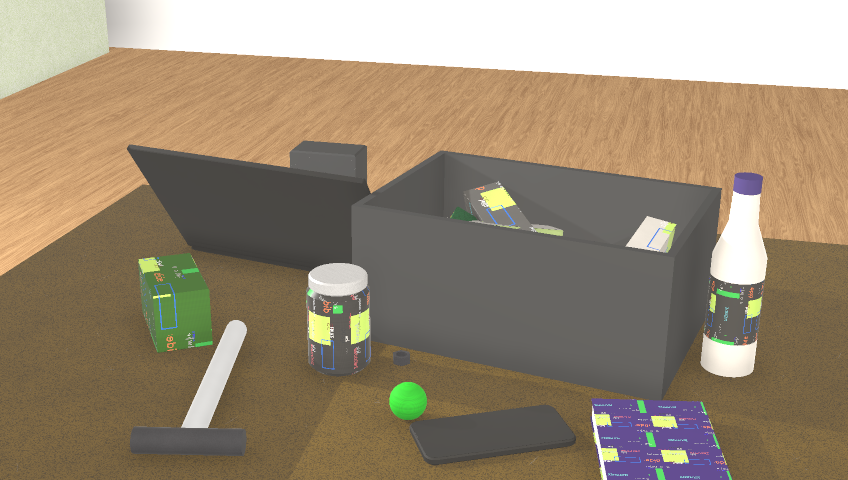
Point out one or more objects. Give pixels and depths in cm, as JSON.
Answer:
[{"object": "bottle", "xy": [736, 285], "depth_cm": 124.1}, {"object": "phone", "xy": [491, 434], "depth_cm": 114.0}]

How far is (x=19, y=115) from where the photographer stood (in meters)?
4.913

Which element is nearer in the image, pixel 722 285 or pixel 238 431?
pixel 238 431

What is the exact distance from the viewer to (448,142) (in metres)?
4.563

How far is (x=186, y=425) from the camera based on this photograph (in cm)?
111.9

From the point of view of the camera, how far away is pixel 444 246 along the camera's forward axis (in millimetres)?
1275

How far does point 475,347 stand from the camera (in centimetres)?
130.1

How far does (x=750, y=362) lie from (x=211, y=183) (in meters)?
0.712

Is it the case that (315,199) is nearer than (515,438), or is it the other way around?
(515,438)

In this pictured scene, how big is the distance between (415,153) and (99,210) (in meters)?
1.268

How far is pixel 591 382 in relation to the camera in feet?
4.107

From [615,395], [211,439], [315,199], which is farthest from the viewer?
[315,199]

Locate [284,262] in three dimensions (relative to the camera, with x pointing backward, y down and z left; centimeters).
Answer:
(-157.6, 3.2, 19.6)

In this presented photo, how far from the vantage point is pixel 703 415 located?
45.33 inches

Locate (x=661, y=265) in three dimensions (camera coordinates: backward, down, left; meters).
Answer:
(-1.172, 0.027, -0.249)

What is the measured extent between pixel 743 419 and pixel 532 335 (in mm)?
244

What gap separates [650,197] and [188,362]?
605 mm

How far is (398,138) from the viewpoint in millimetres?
4613
